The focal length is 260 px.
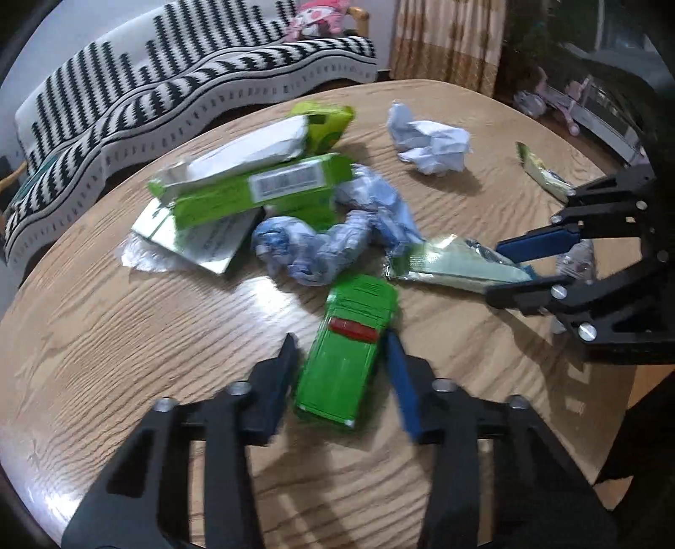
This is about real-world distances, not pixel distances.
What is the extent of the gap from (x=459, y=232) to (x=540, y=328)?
0.291 ft

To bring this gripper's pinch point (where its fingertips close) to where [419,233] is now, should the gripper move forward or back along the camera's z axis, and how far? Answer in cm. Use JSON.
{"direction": "forward", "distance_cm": 2.7}

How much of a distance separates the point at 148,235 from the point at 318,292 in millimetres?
133

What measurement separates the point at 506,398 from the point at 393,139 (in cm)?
22.0

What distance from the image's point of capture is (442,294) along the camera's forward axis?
0.144 m

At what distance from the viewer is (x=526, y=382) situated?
109 millimetres

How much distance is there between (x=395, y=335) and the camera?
113 mm

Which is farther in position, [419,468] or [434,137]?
[434,137]

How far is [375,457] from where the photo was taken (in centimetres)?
9.8

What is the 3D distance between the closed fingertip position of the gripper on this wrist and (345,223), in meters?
0.062

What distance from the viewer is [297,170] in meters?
0.136

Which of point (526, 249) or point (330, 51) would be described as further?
point (330, 51)

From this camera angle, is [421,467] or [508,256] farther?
[508,256]

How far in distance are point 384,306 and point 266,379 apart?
63 millimetres

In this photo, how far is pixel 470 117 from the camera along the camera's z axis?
0.994 ft

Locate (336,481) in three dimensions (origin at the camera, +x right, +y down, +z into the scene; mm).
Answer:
(-1, 96, 92)

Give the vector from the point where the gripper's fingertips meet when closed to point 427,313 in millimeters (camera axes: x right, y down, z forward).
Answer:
(49, -13, 8)

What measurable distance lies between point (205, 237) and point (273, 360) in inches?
3.88

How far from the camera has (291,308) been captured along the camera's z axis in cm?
14.4

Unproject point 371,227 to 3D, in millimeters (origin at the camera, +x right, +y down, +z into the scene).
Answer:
(18, -25, 139)

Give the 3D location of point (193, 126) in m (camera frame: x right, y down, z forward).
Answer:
(-0.437, -0.444, 0.599)

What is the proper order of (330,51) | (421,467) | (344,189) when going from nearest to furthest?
1. (421,467)
2. (344,189)
3. (330,51)

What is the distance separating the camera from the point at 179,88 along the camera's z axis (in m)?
0.520

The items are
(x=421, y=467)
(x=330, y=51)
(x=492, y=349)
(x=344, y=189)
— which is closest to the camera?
(x=421, y=467)

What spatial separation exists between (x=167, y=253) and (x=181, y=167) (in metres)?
0.062

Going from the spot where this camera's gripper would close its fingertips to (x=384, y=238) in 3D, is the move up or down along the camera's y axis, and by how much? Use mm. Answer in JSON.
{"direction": "up", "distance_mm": 54}

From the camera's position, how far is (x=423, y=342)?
129 millimetres
